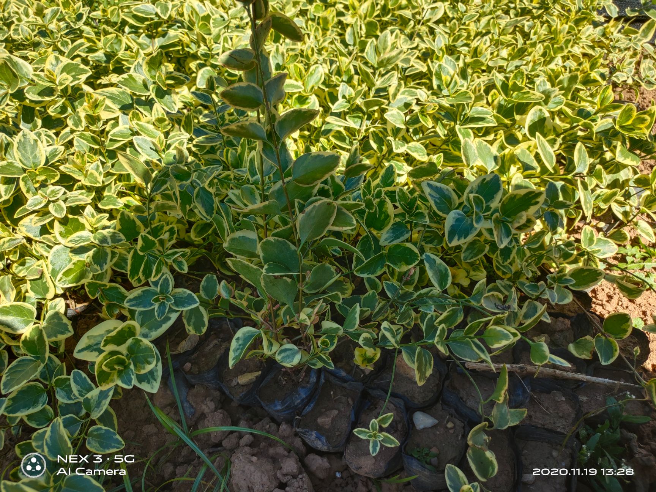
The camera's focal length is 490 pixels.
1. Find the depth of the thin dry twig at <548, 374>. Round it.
67 centimetres
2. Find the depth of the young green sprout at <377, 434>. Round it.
57 centimetres
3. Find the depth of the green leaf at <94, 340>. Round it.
54 centimetres
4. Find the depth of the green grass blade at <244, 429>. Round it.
61 centimetres
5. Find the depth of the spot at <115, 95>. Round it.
77 centimetres
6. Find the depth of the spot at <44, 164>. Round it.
68 centimetres
